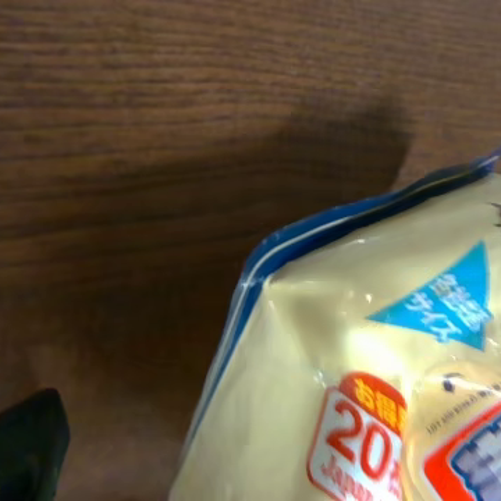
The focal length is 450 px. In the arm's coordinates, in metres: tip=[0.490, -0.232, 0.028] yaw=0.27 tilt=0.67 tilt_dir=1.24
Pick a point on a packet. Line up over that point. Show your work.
Packet: pixel (422, 299)
Spot straight below the gripper: (286, 410)
Gap right in the picture ≈ 0.029 m
Gap up in the picture ≈ 0.024 m
Picture right, in the arm's axes = (cos(yaw), sin(yaw)) = (cos(0.27), sin(0.27)) = (0.964, 0.267)
Picture up, in the arm's axes = (-sin(yaw), cos(yaw)) = (-0.267, 0.964)
Move = gap right · picture right + gap up · picture up = 0.029 · (0.964, 0.267) + 0.024 · (-0.267, 0.964) = (0.022, 0.031) m
Target = tip + move = (0.490, -0.232) + (0.022, 0.031) = (0.512, -0.201) m
Distance to move = √(0.022² + 0.031²) = 0.038 m
Lined up before the move (within 0.02 m)? 0.038 ≥ 0.02, so no
